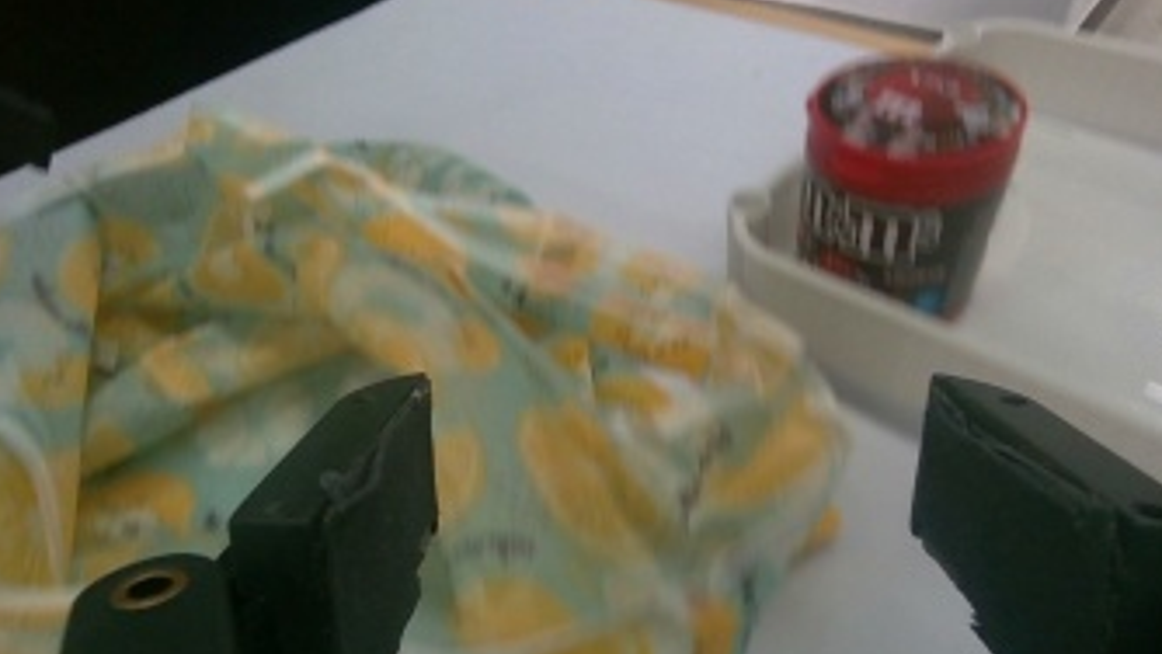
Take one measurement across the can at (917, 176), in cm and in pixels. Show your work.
True span ≈ 6.0 cm
Edge pixels: (809, 138), (996, 204)
Apparent span = √((996 - 809)² + (204 - 138)²) = 198 px
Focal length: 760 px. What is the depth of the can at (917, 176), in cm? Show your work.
Depth = focal length · true span / apparent span = 760 · 6.0 / 198 = 23.0 cm
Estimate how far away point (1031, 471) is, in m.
0.076
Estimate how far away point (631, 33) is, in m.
0.461
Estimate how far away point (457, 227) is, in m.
0.268
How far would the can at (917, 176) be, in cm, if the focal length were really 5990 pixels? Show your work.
Depth = focal length · true span / apparent span = 5990 · 6.0 / 198 = 181.5 cm
